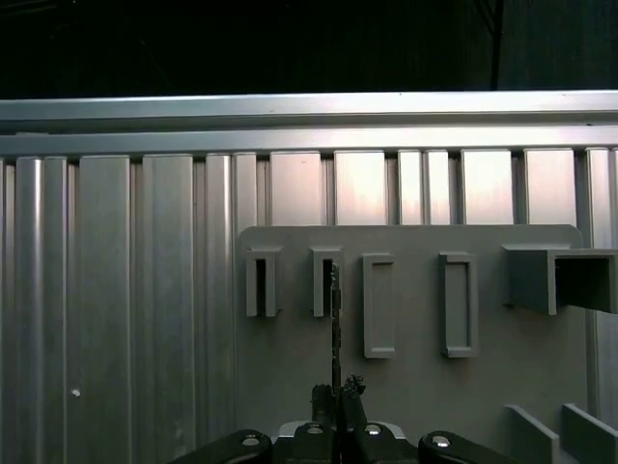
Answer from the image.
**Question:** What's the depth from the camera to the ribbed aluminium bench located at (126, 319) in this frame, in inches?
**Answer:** approximately 9.1 inches

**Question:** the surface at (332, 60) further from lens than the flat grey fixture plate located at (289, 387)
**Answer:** yes

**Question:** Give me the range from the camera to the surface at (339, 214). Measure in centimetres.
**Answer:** approximately 23.4 centimetres

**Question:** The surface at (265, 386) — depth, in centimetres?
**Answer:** approximately 22.7 centimetres

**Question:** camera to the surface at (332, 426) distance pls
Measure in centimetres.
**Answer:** approximately 13.1 centimetres

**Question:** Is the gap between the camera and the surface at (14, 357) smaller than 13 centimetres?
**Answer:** no

